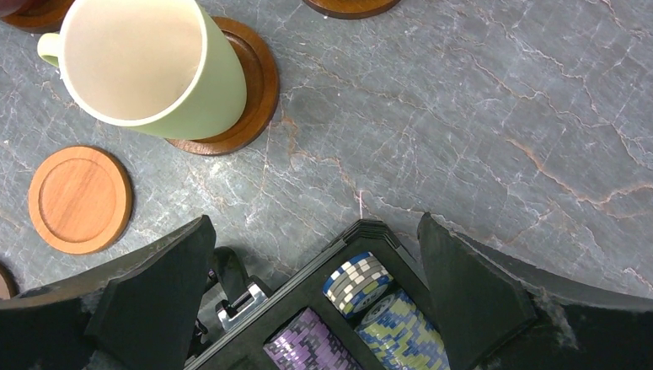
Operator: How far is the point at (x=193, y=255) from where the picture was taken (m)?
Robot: 0.123m.
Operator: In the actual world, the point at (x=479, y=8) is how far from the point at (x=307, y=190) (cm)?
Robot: 19.3cm.
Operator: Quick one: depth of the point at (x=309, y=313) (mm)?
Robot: 227mm.
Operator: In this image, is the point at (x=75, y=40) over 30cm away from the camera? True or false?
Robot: False.
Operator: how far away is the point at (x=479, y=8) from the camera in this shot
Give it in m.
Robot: 0.279m.
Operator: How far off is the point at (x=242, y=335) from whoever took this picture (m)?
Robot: 0.234m.
